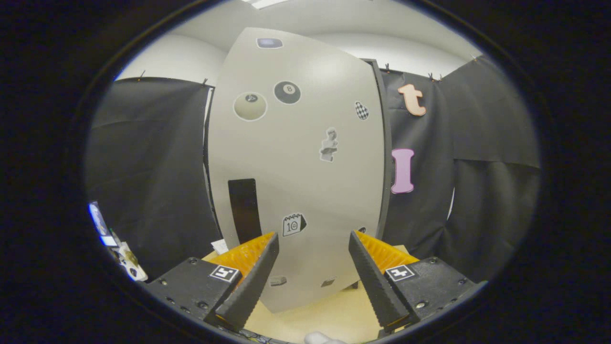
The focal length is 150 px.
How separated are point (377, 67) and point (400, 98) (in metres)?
0.655

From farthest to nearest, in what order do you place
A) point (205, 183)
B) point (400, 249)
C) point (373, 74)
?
1. point (205, 183)
2. point (400, 249)
3. point (373, 74)

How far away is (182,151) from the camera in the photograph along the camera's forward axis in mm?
816

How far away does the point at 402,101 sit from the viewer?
30.69 inches

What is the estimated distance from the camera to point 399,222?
2.853ft

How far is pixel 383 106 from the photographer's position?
34.7 centimetres

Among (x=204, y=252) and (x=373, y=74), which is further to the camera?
(x=204, y=252)

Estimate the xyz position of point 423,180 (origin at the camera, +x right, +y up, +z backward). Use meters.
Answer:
(0.731, -0.050, -0.794)

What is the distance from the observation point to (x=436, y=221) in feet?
2.485

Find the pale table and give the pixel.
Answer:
(315, 317)

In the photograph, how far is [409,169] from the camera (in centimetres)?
82.3

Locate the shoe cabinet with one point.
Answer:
(296, 167)

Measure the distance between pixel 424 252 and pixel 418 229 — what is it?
0.293 metres

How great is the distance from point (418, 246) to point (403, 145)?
87.0cm

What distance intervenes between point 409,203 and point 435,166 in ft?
1.102

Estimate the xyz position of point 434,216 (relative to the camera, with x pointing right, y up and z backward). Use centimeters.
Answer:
(87.3, -34.2, -76.5)

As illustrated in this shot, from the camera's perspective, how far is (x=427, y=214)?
788 millimetres

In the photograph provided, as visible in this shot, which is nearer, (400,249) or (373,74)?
(373,74)

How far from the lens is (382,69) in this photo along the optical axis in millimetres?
779
